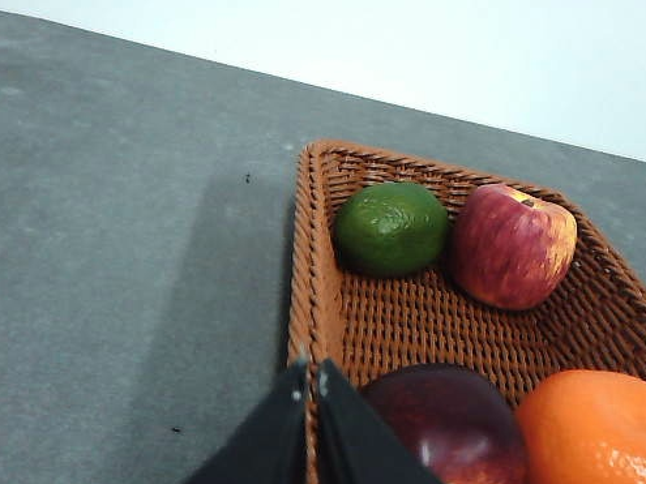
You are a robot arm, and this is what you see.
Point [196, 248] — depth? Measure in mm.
approx. 369 millimeters
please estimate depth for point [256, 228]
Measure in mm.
approx. 404 millimeters
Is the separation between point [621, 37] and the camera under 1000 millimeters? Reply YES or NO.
YES
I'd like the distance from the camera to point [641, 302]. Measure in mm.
approx. 320 millimeters
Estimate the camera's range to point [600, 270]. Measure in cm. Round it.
approx. 35 centimeters
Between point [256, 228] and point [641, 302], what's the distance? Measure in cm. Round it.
approx. 23 centimeters
